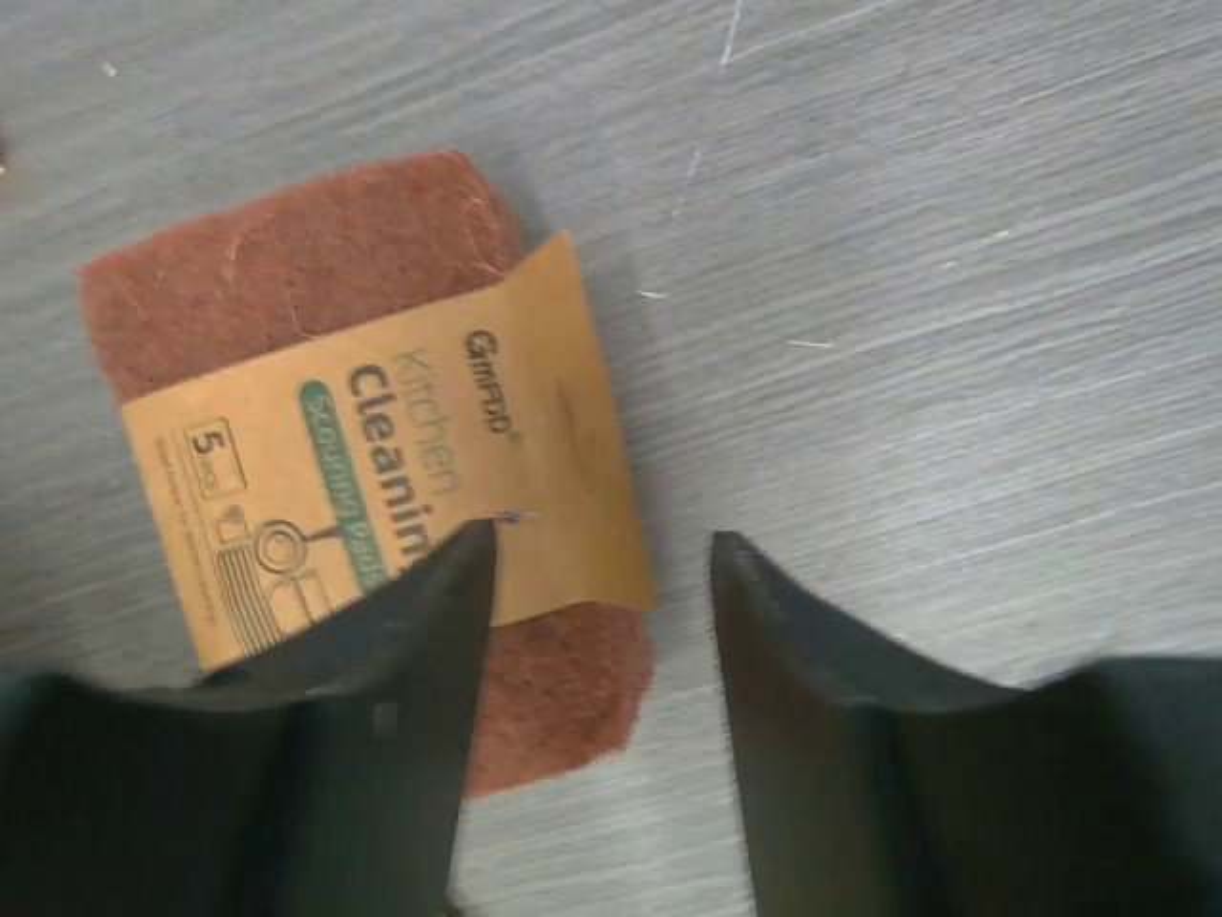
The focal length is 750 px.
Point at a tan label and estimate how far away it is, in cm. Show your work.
Location: (308, 469)
Edge pixels: (162, 534), (615, 418)
Span in the image = √((615 − 162)² + (534 − 418)²) = 468 px
Actual span ≈ 11.1 cm
Depth = focal length × actual span ÷ span in the image = 750 × 11.1 ÷ 468 = 17.8 cm
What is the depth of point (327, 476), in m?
0.17
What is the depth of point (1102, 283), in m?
0.21
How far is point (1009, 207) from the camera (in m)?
0.21
